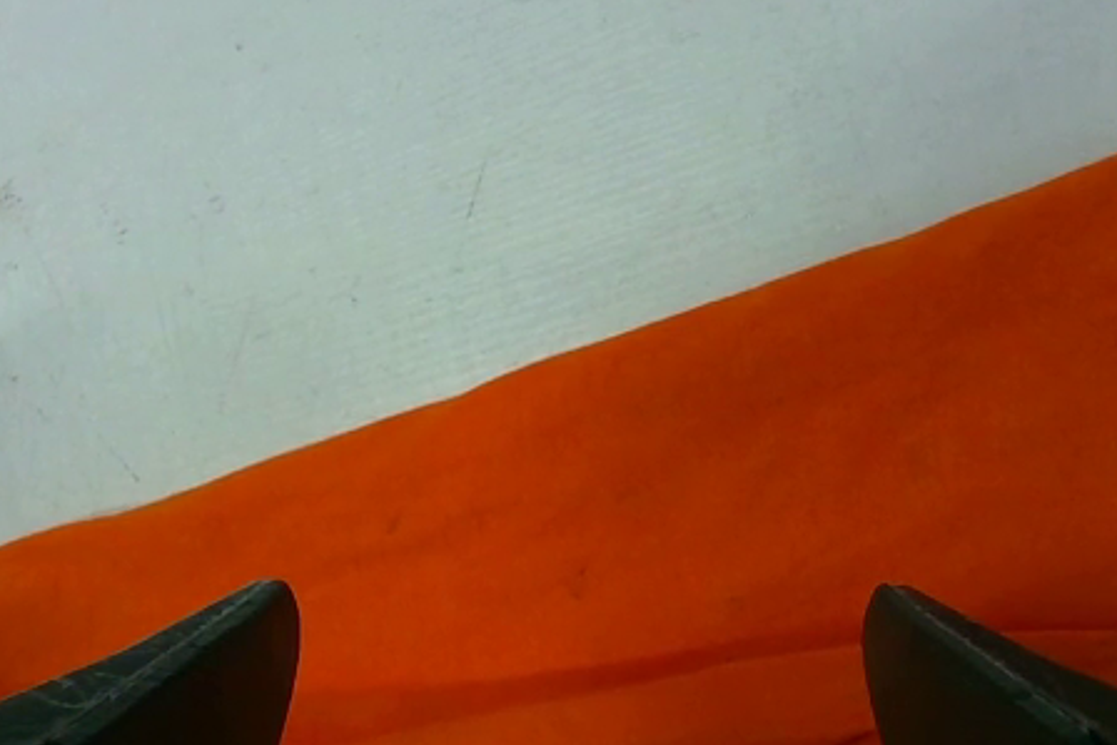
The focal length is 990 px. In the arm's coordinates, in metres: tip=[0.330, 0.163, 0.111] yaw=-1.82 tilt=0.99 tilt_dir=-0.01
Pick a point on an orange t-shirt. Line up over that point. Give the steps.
Orange t-shirt: at (786, 447)
Spot straight below the gripper: (709, 573)
Error right in the picture ≈ 0.020 m
Error up in the picture ≈ 0.031 m
Picture right, in the arm's axes = (cos(yaw), sin(yaw)) = (cos(-1.82), sin(-1.82)) = (-0.247, -0.969)
Picture up, in the arm's axes = (-sin(yaw), cos(yaw)) = (0.969, -0.247)
Move = error right × picture right + error up × picture up = 0.020 × (-0.247, -0.969) + 0.031 × (0.969, -0.247) = (0.025, -0.027) m
Target = tip + move = (0.330, 0.163) + (0.025, -0.027) = (0.355, 0.136) m
Distance to move = √(0.025² + (-0.027)²) = 0.037 m
Already lined up (within 0.02 m)? 0.037 ≥ 0.02, so no
